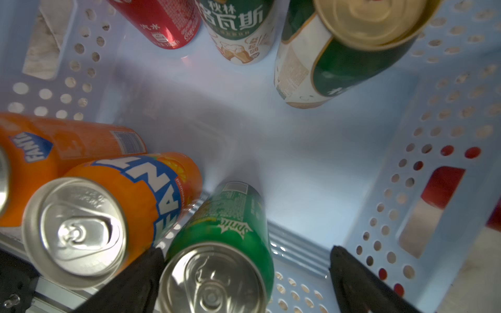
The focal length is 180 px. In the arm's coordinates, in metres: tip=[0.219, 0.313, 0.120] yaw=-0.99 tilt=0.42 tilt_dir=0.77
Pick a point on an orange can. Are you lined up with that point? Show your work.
Orange can: pixel (121, 195)
Where the gripper would land: (247, 255)
Error right in the image ≈ -0.064 m
Error up in the image ≈ 0.031 m
Image right, in the arm's axes = (cos(yaw), sin(yaw)) = (cos(-0.99), sin(-0.99)) = (0.549, -0.836)
Image up, in the arm's axes = (-sin(yaw), cos(yaw)) = (0.836, 0.549)
Move = error right · image right + error up · image up = -0.064 · (0.549, -0.836) + 0.031 · (0.836, 0.549) = (-0.009, 0.071) m
Goal = tip + move = (0.219, 0.313) + (-0.009, 0.071) = (0.210, 0.384) m
Distance to move = √((-0.009)² + 0.071²) = 0.072 m
Lined up (within 0.02 m)? 0.072 ≥ 0.02, so no
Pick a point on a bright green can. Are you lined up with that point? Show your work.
Bright green can: pixel (219, 230)
Where the gripper would land: (247, 255)
Error right in the image ≈ -0.013 m
Error up in the image ≈ 0.016 m
Image right, in the arm's axes = (cos(yaw), sin(yaw)) = (cos(-0.99), sin(-0.99)) = (0.549, -0.836)
Image up, in the arm's axes = (-sin(yaw), cos(yaw)) = (0.836, 0.549)
Move = error right · image right + error up · image up = -0.013 · (0.549, -0.836) + 0.016 · (0.836, 0.549) = (0.006, 0.020) m
Goal = tip + move = (0.219, 0.313) + (0.006, 0.020) = (0.225, 0.333) m
Distance to move = √(0.006² + 0.020²) = 0.021 m
Lined up (within 0.02 m)? 0.021 ≥ 0.02, so no
